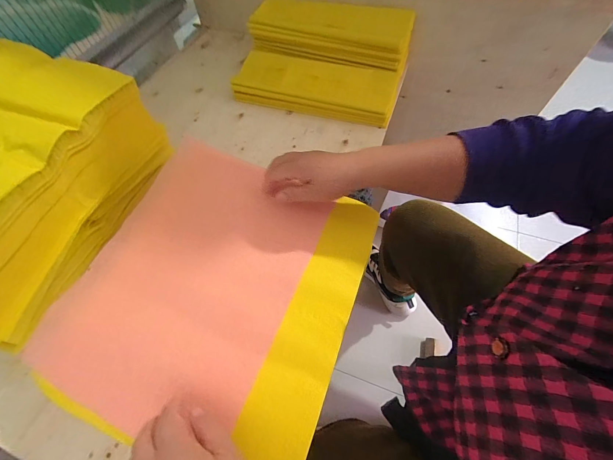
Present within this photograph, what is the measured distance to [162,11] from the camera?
2.584 ft

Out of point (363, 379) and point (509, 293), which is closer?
point (509, 293)

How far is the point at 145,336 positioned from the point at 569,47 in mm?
971

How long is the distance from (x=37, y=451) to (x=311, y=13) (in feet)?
2.908

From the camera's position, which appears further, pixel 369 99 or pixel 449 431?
pixel 369 99

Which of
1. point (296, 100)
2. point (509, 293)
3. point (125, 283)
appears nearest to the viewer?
point (509, 293)

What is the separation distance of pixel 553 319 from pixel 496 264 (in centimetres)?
20.8

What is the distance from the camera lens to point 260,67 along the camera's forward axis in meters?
0.634

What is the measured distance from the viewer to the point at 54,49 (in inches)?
20.51

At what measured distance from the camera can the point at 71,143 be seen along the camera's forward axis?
33.1cm

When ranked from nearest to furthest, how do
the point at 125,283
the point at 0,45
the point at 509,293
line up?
the point at 509,293 → the point at 125,283 → the point at 0,45

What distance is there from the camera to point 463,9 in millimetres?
607

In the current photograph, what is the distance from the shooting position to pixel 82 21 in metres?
0.560

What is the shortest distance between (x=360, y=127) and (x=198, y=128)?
1.212 feet

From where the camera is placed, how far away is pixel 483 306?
1.268 ft

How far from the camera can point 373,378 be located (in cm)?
73.2

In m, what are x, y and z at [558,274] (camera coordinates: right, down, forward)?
(0.207, 0.036, 0.224)

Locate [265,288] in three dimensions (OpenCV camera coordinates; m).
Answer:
(-0.051, 0.073, 0.339)

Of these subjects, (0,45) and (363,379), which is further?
(363,379)

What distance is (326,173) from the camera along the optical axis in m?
0.316

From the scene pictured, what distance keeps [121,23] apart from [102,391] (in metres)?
0.790

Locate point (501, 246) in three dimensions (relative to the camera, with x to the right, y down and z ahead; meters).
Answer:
(0.297, 0.025, 0.415)

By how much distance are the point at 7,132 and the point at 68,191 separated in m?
0.084
